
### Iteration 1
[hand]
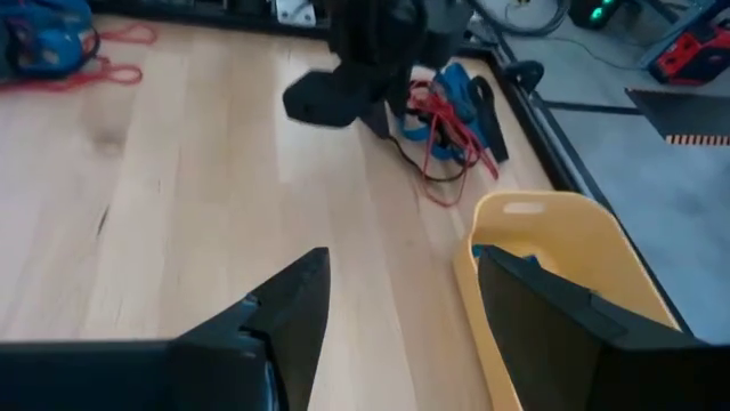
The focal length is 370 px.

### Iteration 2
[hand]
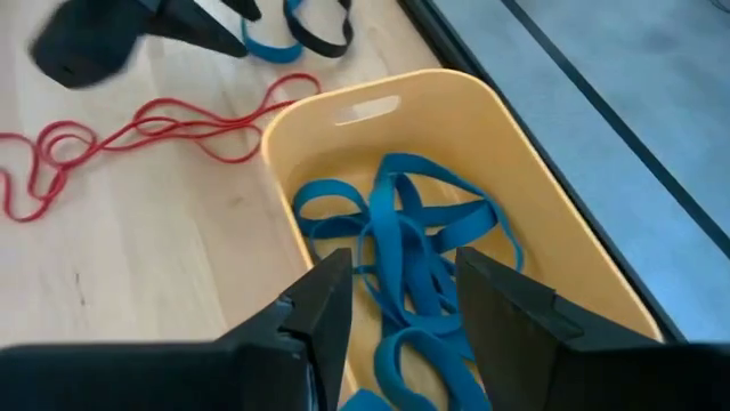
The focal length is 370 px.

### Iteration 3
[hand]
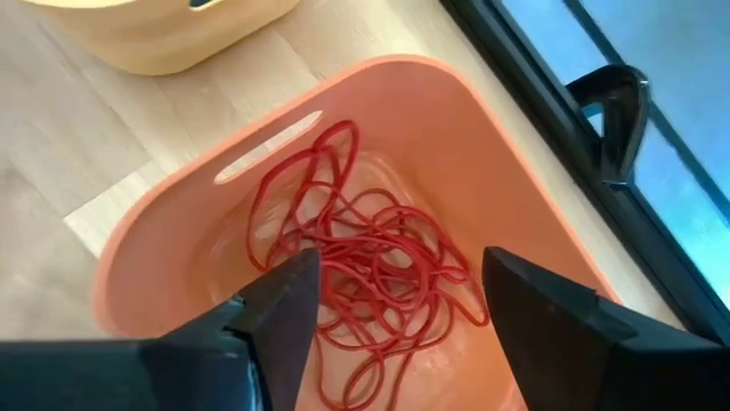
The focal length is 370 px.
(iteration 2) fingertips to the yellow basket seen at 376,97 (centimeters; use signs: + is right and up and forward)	(0, 4, 14)

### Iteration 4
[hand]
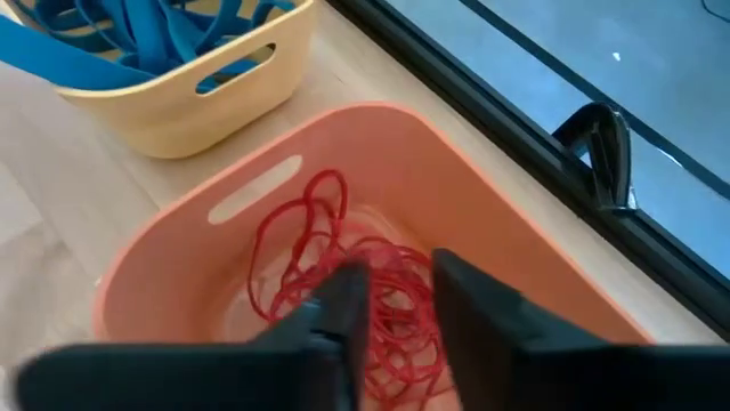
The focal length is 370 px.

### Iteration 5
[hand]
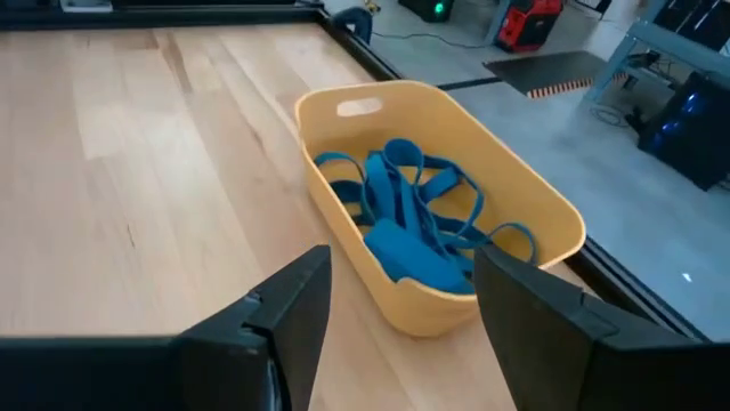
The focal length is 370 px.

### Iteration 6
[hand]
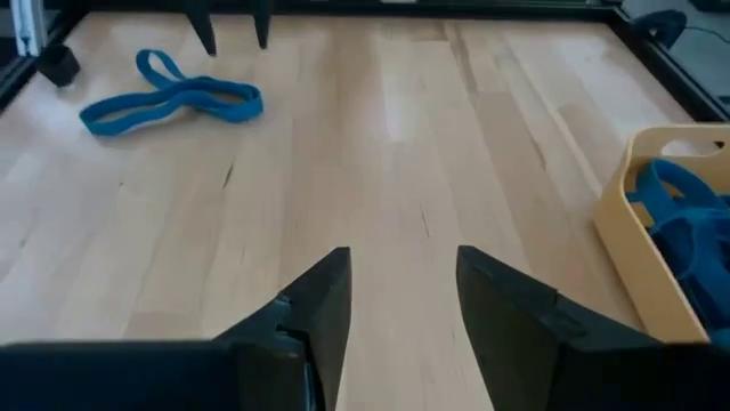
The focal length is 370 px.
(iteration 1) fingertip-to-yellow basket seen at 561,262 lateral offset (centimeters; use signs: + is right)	19
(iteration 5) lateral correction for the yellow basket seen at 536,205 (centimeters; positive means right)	12
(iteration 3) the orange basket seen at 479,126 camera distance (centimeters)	15
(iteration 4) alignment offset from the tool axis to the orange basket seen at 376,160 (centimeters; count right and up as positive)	(0, 1)
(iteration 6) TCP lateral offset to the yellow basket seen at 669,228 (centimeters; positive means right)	19
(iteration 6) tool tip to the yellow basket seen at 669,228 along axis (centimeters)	13
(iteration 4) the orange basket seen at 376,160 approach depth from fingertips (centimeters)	9
